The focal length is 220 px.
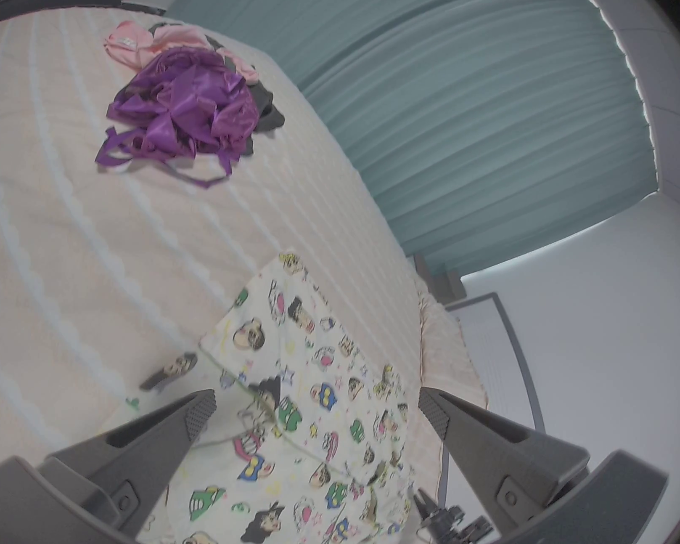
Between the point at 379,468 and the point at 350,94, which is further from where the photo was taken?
the point at 350,94

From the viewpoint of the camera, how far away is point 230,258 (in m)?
0.274

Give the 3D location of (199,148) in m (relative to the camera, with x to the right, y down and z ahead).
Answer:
(-0.215, -0.200, 0.275)

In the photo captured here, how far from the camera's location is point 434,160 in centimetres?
124.0

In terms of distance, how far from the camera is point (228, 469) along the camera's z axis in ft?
0.505

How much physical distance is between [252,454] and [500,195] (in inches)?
68.50

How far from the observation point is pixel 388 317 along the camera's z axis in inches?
26.93

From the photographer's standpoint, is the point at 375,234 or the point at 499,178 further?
the point at 499,178

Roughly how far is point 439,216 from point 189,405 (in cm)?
162.6

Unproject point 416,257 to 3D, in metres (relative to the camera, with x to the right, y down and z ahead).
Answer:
(0.601, -0.118, 1.669)

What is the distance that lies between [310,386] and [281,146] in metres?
0.568

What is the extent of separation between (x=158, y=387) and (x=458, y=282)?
1780mm

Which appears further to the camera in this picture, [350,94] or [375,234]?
[350,94]

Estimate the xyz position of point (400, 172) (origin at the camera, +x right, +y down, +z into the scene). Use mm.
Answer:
(397, -642, 1330)

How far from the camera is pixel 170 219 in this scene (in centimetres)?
21.7

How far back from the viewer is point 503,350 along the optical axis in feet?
3.187

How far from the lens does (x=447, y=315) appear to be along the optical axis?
1168mm

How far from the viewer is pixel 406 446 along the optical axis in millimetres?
488

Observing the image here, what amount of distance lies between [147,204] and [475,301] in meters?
1.647

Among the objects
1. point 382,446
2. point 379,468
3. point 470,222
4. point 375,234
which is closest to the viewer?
point 379,468

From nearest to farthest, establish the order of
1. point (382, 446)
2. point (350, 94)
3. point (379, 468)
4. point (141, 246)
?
point (141, 246) → point (379, 468) → point (382, 446) → point (350, 94)

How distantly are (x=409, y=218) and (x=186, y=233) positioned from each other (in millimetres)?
1470

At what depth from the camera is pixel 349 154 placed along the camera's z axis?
4.365ft
